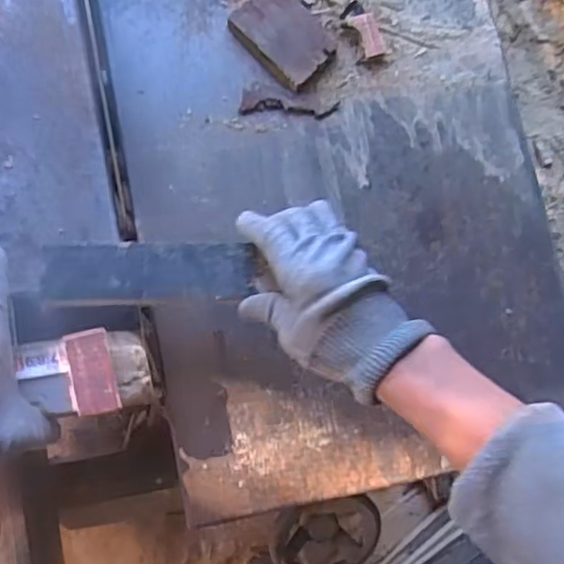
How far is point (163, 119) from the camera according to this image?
0.591 metres

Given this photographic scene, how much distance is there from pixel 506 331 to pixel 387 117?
23.0 cm

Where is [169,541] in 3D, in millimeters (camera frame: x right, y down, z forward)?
(-180, 415, 994)

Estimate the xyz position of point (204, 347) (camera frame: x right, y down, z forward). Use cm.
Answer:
(-6.8, 5.8, 55.9)

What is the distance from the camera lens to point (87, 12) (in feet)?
1.959

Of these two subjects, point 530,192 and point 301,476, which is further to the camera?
point 530,192

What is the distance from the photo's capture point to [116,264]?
1.634 feet

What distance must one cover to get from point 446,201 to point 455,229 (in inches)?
1.11

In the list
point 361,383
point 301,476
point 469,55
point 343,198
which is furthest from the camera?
point 469,55

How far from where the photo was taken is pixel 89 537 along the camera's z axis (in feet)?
3.259

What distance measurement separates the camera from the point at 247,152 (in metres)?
0.602

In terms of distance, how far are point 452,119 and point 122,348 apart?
38.9 cm

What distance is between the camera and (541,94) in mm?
1582

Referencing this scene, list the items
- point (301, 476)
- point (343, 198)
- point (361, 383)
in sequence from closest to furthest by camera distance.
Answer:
point (361, 383) < point (301, 476) < point (343, 198)

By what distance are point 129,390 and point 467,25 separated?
19.30 inches

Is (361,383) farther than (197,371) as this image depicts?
No

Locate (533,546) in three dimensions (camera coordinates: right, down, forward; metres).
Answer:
(0.134, 0.142, 0.351)

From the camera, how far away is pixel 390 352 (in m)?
0.426

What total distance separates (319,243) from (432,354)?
0.106 meters

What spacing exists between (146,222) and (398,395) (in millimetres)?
271

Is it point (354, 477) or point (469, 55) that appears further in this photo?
point (469, 55)

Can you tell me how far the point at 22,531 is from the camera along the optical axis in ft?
1.744

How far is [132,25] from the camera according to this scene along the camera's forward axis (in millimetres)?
603
